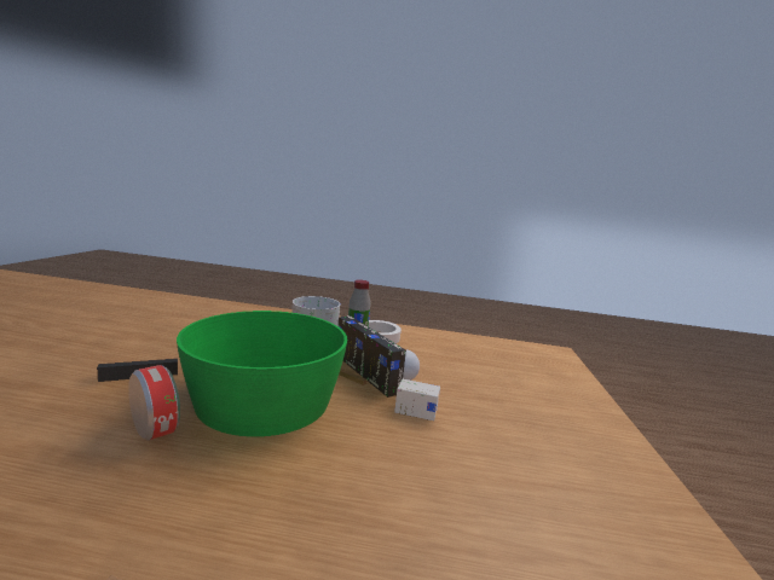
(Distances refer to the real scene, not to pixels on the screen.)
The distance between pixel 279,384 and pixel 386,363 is 20.7 centimetres.
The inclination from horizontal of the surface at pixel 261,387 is 80 degrees.
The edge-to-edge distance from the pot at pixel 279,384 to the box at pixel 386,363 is 6.4 centimetres.
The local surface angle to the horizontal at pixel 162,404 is 68 degrees.
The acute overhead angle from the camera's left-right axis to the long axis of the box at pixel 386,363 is 56 degrees.
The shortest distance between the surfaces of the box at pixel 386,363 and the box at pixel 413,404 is 1.9 centimetres.
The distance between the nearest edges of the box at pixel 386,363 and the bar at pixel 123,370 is 27.5 centimetres.
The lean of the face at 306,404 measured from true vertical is 13 degrees.
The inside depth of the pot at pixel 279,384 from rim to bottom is 10.2 centimetres.
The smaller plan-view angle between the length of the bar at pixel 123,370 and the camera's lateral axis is 25 degrees.
